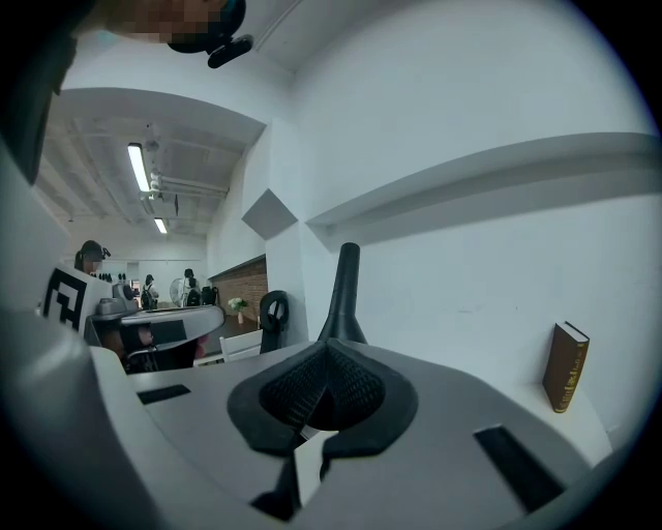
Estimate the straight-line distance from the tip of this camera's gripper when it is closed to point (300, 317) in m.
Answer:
0.64

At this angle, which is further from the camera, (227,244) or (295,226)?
(227,244)

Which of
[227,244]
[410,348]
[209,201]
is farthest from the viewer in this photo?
[209,201]

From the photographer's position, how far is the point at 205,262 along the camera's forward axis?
4.65 m

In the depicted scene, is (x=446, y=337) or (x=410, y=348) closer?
(x=446, y=337)

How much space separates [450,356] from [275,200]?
0.96m

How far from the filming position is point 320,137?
2.161 feet

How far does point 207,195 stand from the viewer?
231.0 cm

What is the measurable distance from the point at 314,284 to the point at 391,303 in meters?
0.35

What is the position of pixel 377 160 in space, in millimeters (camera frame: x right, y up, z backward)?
(159, 350, -466)

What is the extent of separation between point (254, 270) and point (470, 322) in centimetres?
186.0

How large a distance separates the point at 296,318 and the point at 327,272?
27.4 cm

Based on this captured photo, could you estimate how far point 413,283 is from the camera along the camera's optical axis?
1.798ft

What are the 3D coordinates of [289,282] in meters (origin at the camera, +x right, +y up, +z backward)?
(-0.209, -0.094, -0.771)

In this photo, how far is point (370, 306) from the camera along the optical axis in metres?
0.67

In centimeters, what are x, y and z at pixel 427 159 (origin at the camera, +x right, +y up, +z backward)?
(27.7, 29.5, -35.5)

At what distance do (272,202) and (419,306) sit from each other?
77.3cm

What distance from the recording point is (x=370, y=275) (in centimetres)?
67.6

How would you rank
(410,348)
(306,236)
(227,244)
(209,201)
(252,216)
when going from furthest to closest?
(209,201)
(227,244)
(252,216)
(306,236)
(410,348)

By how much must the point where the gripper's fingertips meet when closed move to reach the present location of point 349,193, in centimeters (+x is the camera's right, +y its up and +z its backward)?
(7.7, 31.6, -44.5)

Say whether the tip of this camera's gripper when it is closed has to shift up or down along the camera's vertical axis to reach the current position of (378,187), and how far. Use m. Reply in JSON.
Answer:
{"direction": "up", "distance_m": 0.301}

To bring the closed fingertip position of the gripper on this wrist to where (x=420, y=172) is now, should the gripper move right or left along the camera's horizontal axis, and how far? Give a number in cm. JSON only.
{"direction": "right", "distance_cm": 27.0}

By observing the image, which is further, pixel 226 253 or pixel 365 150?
pixel 226 253

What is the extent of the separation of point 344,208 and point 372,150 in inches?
9.68

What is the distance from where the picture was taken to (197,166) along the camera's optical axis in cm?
190.8

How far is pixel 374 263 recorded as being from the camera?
660mm

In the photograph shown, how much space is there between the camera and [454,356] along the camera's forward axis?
16.76 inches
